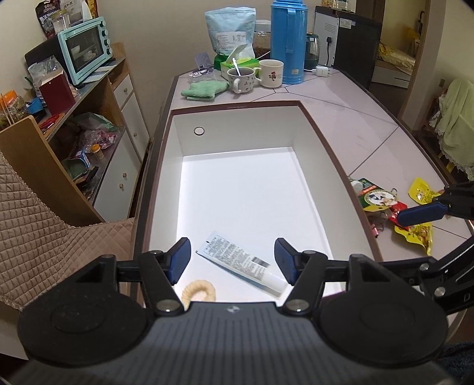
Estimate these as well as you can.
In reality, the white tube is 34 mm wide.
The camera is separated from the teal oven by 783 mm.
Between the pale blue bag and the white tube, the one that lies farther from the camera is the pale blue bag.
